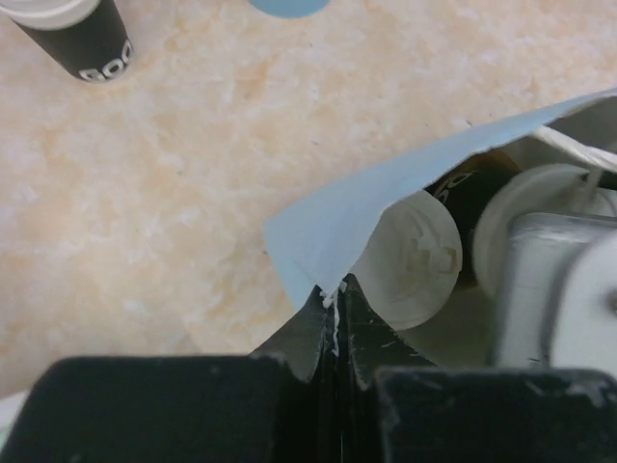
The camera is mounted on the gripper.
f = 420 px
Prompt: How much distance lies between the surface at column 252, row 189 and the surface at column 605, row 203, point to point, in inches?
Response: 11in.

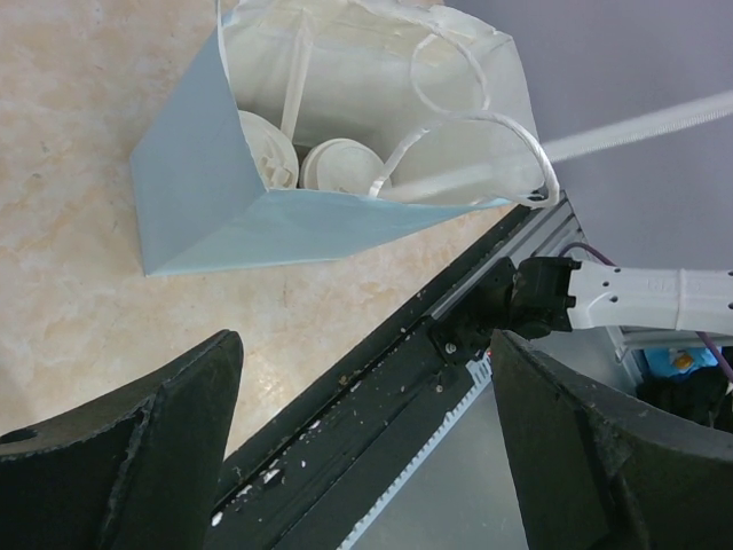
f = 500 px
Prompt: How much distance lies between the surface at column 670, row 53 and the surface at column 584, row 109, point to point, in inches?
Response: 5in.

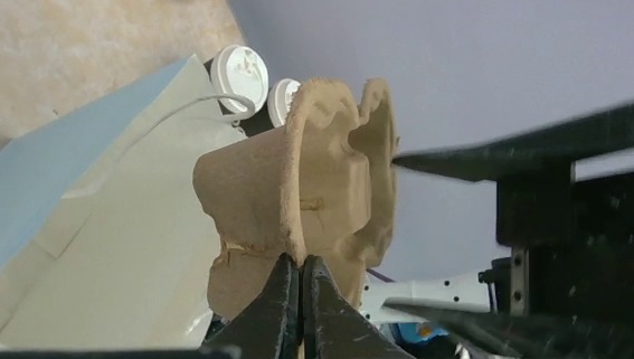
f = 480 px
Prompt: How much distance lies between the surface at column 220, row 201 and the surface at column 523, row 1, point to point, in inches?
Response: 26in.

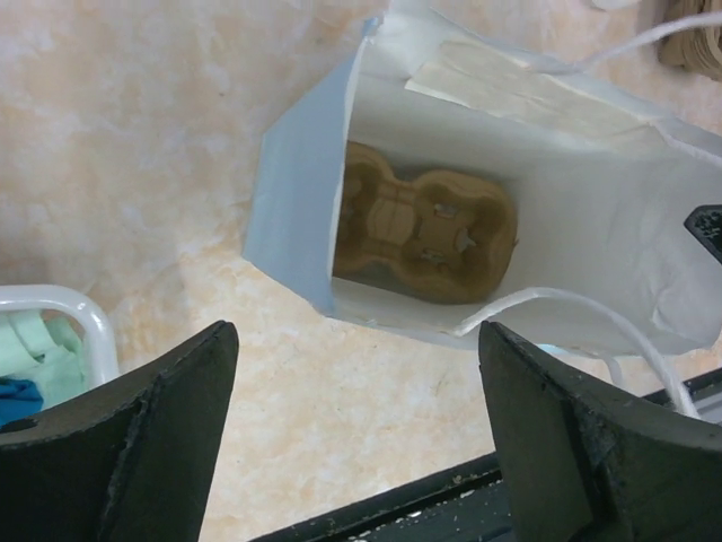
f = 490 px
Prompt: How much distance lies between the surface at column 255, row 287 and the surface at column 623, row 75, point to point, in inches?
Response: 19in.

